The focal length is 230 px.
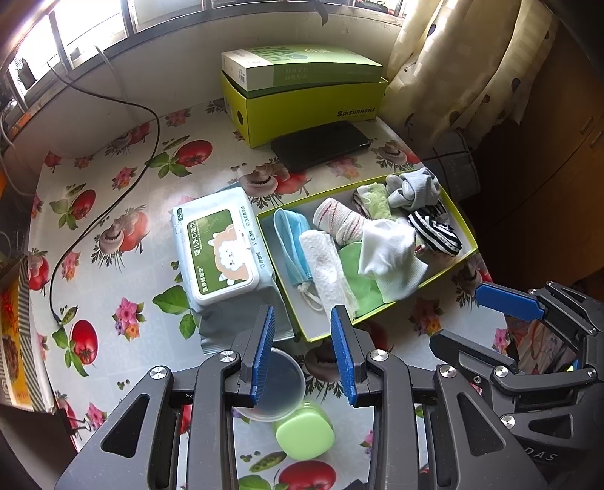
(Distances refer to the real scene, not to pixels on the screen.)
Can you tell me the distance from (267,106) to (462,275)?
0.38 metres

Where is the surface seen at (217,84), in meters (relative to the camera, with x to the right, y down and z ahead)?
(-0.169, -0.344, 0.358)

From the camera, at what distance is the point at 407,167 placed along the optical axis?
1.190 ft

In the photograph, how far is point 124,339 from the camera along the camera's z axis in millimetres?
221

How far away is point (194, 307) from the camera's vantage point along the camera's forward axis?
0.19 m

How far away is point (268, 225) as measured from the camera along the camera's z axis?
27.0cm

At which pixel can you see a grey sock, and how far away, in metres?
(413, 189), 0.266 metres

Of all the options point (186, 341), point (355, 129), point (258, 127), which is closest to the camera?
point (186, 341)

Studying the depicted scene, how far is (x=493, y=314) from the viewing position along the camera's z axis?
0.27m

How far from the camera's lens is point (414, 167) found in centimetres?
36.2

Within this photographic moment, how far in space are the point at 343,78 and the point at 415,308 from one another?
1.175 feet

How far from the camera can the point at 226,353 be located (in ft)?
0.26

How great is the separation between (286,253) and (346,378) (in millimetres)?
179

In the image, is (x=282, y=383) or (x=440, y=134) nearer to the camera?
(x=282, y=383)

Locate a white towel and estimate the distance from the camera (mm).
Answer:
[326, 264], 234 mm

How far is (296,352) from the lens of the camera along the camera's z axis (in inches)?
9.45

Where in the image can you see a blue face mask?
(288, 241)

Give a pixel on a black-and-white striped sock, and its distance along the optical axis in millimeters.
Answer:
(438, 230), 252 millimeters

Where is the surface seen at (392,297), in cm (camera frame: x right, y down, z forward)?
(9.9, 4.8, 23.3)

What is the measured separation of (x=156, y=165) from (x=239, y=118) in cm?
16.4

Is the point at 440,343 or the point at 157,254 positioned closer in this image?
the point at 440,343

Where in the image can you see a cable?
(128,190)

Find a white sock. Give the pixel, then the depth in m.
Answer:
[389,249], 0.216 m
